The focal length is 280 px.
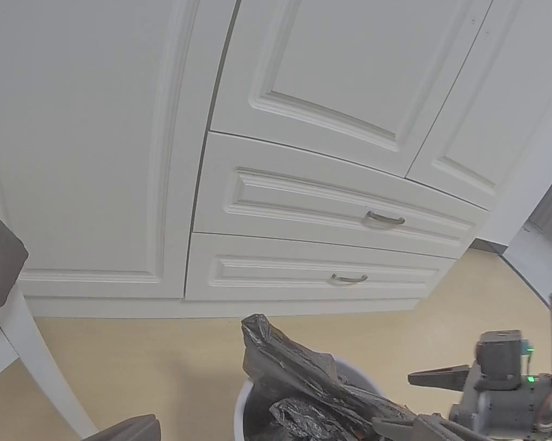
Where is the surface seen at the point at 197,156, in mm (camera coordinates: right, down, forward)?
(-121, -100, 431)

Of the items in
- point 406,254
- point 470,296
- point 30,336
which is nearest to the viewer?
point 30,336

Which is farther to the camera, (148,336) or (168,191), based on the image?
(148,336)

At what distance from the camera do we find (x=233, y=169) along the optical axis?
46.0cm

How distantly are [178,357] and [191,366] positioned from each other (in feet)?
0.12

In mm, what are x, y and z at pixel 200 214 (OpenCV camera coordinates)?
(-132, -13, 488)

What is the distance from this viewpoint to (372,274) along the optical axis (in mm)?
717

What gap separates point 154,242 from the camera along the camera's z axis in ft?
1.61

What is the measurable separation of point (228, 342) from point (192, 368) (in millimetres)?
112

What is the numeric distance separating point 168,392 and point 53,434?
0.24 m

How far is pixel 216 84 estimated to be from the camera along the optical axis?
38.3 centimetres

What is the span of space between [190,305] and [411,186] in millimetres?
561

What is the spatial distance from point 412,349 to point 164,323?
0.74m

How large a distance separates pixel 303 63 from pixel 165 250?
0.39 m

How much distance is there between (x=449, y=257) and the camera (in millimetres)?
778

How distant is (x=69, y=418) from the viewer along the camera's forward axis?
0.729 ft

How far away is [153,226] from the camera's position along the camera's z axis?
0.47 meters

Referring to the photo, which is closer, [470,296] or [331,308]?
[331,308]

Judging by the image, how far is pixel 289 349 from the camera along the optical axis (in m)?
0.27

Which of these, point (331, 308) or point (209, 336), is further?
point (331, 308)

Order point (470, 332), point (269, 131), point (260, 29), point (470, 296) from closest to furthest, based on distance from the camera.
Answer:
point (260, 29) → point (269, 131) → point (470, 332) → point (470, 296)

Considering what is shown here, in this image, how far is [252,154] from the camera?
45.2cm

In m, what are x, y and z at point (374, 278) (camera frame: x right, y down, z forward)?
(0.272, 0.154, 0.732)
